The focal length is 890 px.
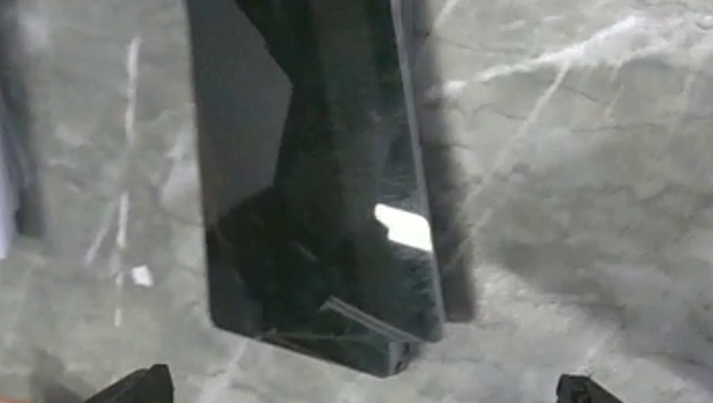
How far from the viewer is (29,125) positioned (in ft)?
0.83

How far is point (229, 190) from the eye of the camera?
0.20 meters

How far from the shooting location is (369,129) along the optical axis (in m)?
0.18

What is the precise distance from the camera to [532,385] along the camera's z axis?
0.569ft

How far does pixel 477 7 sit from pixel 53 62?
5.03 inches

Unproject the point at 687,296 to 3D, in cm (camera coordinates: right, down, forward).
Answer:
(5.8, 1.7, 15.1)

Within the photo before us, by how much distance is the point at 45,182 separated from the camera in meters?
0.26

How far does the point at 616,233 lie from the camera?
0.16 metres

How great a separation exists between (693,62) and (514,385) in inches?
2.83

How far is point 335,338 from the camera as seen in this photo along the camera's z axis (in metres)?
0.19

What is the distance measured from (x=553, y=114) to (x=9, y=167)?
16.4 cm

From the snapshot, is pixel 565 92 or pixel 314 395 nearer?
pixel 565 92

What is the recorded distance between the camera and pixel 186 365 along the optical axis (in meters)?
0.24

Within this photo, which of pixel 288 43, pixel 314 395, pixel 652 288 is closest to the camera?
pixel 652 288

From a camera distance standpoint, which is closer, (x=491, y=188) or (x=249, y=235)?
(x=491, y=188)

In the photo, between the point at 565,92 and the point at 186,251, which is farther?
the point at 186,251

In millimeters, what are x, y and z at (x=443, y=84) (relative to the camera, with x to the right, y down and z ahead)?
(17, -22, 173)

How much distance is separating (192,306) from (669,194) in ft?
0.42

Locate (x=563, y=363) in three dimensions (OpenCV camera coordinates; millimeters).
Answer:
(40, 32, 169)

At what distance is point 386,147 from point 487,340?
44 mm

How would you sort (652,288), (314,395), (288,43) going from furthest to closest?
(314,395) → (288,43) → (652,288)

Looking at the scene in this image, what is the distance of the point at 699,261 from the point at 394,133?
62 mm

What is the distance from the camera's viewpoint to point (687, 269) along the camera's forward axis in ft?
0.49
